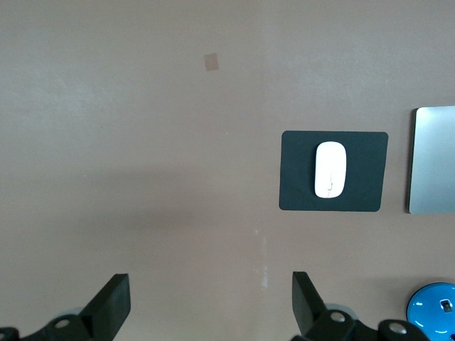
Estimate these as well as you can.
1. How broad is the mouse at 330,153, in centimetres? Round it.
6 centimetres.
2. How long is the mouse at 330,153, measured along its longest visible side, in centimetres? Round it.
11 centimetres.
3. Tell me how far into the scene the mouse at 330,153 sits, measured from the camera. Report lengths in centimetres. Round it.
53 centimetres.
